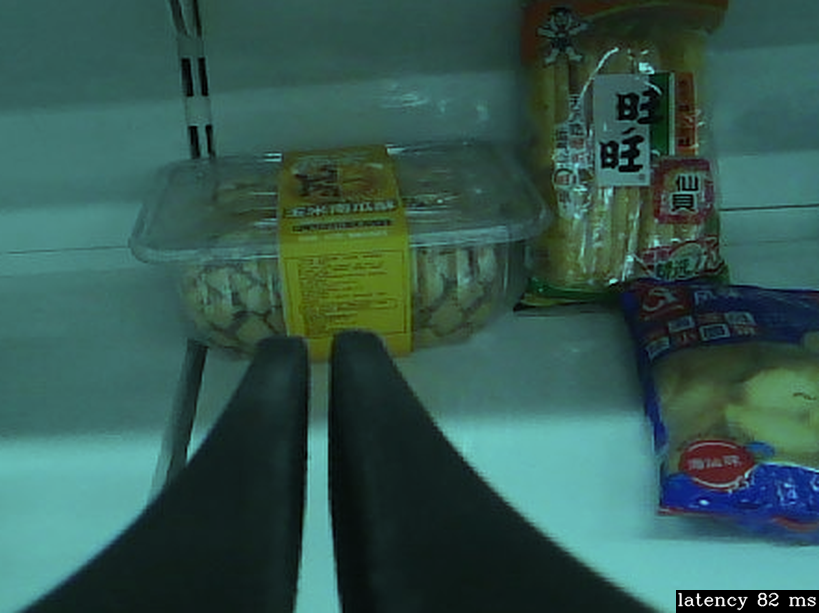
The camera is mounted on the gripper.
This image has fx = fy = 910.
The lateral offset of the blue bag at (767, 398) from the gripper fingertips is 211 mm right.
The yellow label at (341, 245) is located 379 mm from the end effector's fingertips.
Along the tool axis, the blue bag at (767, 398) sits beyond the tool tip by 256 mm.
